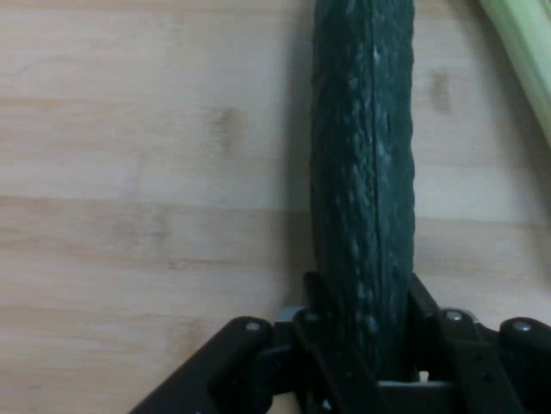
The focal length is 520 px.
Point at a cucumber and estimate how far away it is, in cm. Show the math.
Position in the image: (362, 202)
Endpoints: (311, 190), (412, 189)
Size in pixels = √((412 - 311)² + (190 - 189)²) = 101 px
Actual size ≈ 3.2 cm
Depth = focal length × actual size / size in pixels = 520 × 3.2 / 101 = 16.5 cm
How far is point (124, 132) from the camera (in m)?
0.235
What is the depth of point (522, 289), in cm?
21.2
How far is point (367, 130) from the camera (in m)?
0.161
